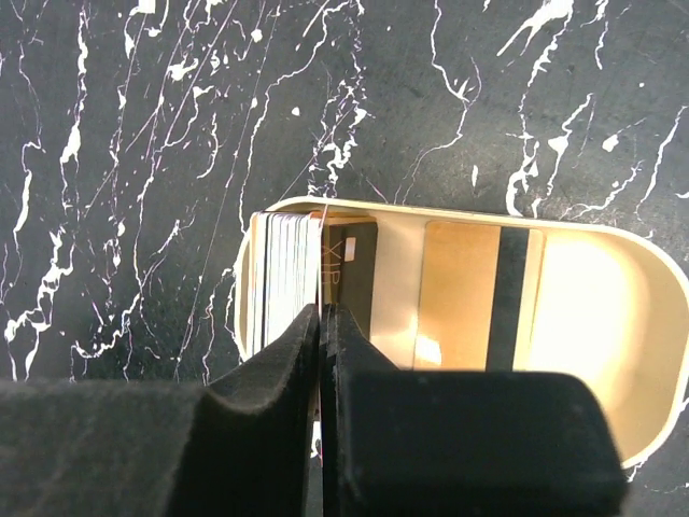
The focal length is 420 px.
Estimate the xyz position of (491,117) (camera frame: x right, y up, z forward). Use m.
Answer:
(0.070, 0.069, 0.202)

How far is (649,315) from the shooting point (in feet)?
0.611

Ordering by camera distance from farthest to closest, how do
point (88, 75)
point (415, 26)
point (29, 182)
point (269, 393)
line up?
point (29, 182)
point (88, 75)
point (415, 26)
point (269, 393)

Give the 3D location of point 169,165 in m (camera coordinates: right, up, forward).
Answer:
(-0.110, 0.061, 0.264)

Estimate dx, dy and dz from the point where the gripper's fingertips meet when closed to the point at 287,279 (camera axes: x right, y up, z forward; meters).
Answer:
(-0.016, 0.010, 0.031)

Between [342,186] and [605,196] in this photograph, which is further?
[342,186]

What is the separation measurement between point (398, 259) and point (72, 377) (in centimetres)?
26.8

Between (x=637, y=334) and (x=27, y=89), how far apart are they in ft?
1.315

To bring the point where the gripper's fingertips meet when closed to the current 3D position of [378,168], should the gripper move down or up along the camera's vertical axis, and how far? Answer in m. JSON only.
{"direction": "up", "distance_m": 0.066}

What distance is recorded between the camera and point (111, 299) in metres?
0.294

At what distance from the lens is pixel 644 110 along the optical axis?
7.15 inches

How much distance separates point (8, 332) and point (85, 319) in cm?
8.7

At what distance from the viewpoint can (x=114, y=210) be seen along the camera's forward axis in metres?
0.283

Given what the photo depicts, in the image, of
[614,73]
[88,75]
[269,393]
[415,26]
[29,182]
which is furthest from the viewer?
[29,182]

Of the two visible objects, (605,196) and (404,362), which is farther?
(404,362)

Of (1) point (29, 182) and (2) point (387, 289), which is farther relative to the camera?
(1) point (29, 182)

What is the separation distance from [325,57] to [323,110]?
1.07 inches

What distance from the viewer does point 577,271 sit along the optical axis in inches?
7.63

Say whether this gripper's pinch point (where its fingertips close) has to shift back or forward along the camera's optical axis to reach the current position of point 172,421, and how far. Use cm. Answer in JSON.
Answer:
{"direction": "back", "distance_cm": 11.7}

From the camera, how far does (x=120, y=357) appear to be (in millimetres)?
299

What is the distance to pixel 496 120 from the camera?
0.201 m

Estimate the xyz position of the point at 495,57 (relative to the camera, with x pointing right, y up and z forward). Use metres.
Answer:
(0.071, 0.096, 0.198)

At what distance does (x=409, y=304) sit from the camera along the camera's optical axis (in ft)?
0.727

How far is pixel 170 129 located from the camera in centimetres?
26.0

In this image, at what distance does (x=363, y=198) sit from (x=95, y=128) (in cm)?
19.2

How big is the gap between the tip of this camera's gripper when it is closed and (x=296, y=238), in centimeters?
4.0

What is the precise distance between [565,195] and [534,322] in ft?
0.202
